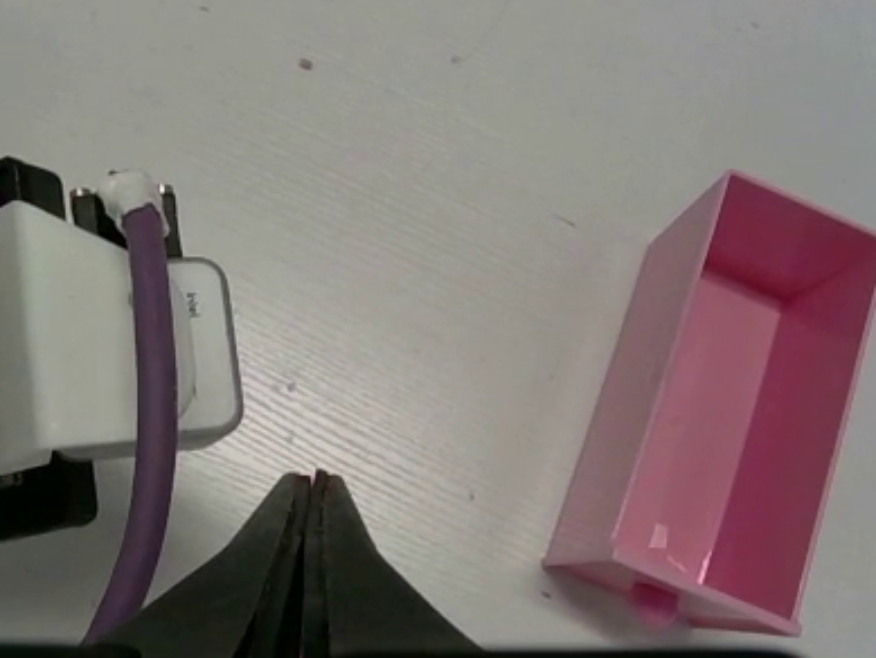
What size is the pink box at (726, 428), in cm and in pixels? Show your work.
Actual size ≈ 17.8 cm
Edge pixels: (662, 622), (801, 203)
Size in pixels = √((801 − 662)² + (622 − 203)²) = 441 px
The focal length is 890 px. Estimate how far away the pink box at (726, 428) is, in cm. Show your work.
Depth = focal length × actual size / size in pixels = 890 × 17.8 / 441 = 35.9 cm
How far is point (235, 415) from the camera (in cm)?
19.6
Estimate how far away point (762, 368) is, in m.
0.410
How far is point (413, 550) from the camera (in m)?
0.373
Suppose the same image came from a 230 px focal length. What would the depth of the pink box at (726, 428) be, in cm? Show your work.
Depth = focal length × actual size / size in pixels = 230 × 17.8 / 441 = 9.3 cm
